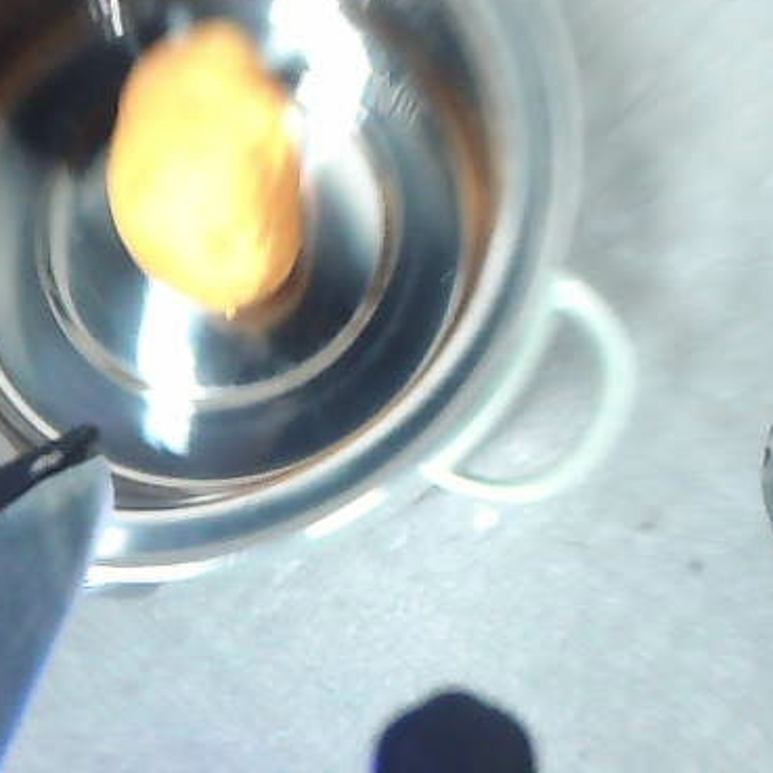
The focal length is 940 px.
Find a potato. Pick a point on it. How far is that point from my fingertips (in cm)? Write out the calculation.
Where the fingertips would meet: at (438, 449), depth: about 13.4 cm
Potato: at (208, 168), depth: about 29.8 cm
Forward = object depth - fingertip depth = 29.8 - 13.4 = 16.4 cm
Right of the fingertips: about -7.3 cm
Down from the fingertips: about -5.7 cm
Total distance = sqrt(forward^2 + right^2 + down^2) = sqrt(16.4^2 + (-7.3)^2 + (-5.7)^2) = 18.8 cm
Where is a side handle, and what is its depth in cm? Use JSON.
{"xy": [575, 399], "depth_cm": 39.2}
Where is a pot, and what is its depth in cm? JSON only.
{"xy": [533, 82], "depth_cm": 28.1}
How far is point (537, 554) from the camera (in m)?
0.38
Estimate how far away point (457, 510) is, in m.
0.38
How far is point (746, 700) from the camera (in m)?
0.37
